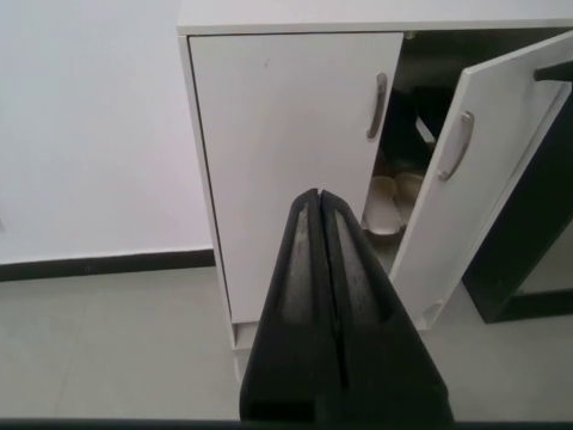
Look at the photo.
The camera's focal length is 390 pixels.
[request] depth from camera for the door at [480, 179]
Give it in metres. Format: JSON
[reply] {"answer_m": 0.607}
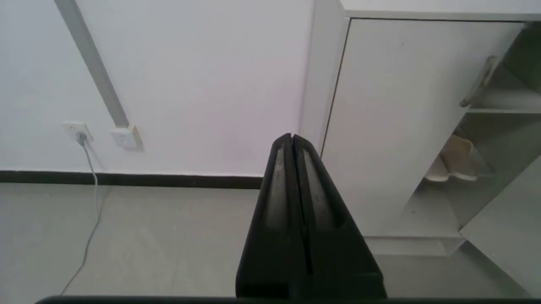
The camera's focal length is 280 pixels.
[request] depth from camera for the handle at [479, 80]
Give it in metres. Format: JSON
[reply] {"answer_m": 0.445}
